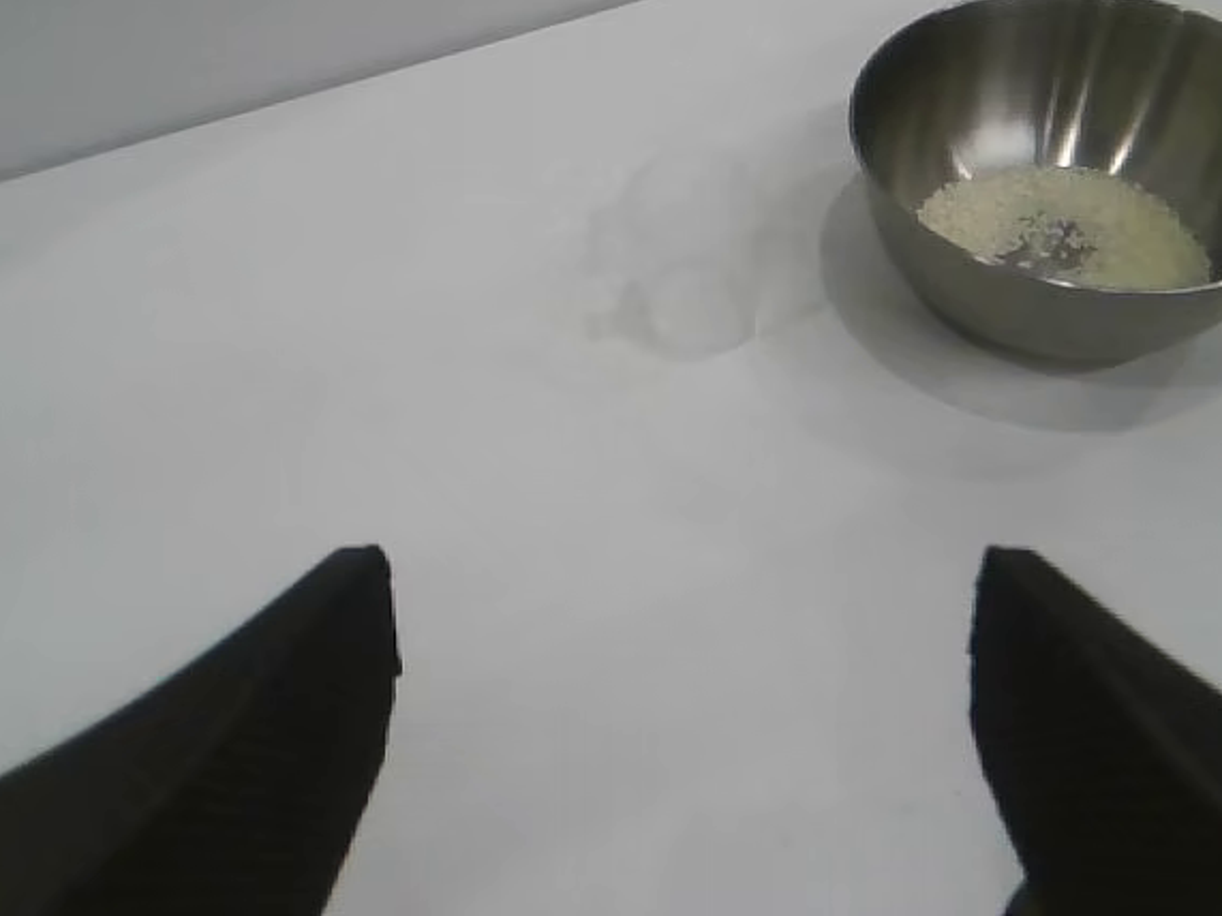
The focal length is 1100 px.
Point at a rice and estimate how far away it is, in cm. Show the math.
Pixel: (1077, 225)
Edge pixels: (936, 192), (1205, 254)
Size in pixels = √((1205 - 936)² + (254 - 192)²) = 276 px
Physical size ≈ 13.3 cm
Depth = focal length × physical size / size in pixels = 1100 × 13.3 / 276 = 53.0 cm
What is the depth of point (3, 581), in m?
0.460
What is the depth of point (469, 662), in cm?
42.8
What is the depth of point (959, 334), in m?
0.527
